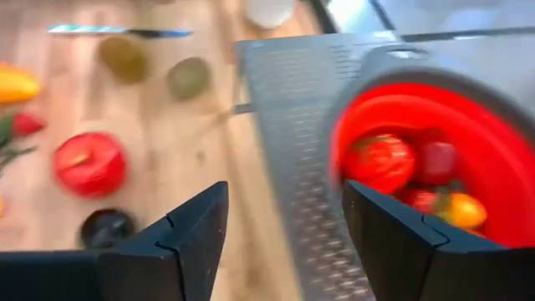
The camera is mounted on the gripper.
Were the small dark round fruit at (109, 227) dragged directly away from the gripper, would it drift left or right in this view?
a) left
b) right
a) left
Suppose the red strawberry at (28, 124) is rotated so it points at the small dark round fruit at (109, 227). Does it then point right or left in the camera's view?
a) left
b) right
b) right
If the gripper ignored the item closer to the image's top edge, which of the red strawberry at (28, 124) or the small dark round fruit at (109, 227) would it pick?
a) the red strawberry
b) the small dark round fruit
b) the small dark round fruit
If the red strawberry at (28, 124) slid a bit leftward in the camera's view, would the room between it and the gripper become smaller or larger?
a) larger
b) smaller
a) larger
